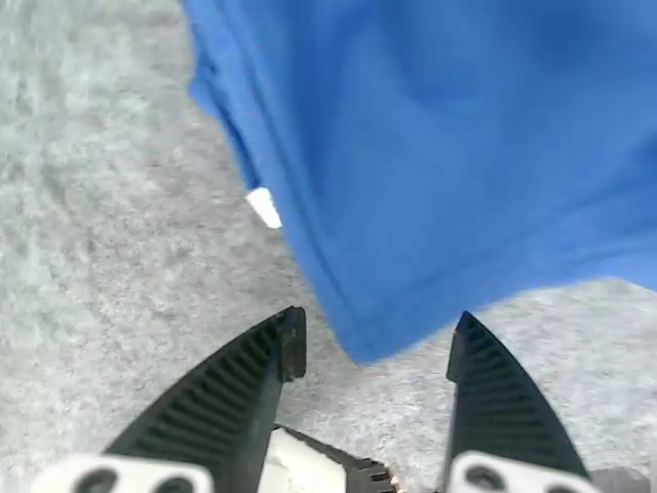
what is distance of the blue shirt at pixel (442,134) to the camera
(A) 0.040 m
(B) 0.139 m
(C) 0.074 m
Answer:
B
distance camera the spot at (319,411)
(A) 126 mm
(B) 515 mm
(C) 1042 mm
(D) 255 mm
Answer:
D
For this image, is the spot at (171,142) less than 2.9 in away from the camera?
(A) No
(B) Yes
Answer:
A
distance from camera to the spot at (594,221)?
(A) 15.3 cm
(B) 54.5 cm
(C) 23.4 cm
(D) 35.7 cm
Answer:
A
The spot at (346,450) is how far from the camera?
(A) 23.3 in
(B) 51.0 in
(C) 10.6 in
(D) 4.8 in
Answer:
C
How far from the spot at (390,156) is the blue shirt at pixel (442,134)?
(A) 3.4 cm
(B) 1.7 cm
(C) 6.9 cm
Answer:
B
